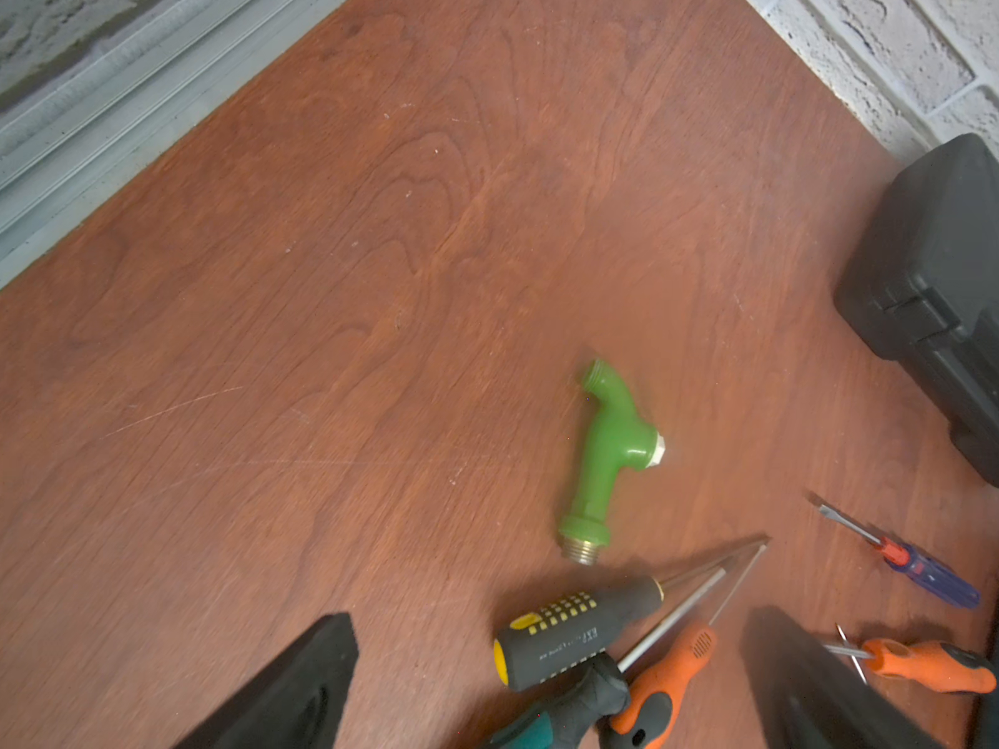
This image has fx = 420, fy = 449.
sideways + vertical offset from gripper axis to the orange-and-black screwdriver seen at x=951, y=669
right by 27.9cm / down by 21.3cm

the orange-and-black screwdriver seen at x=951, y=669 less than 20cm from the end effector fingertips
no

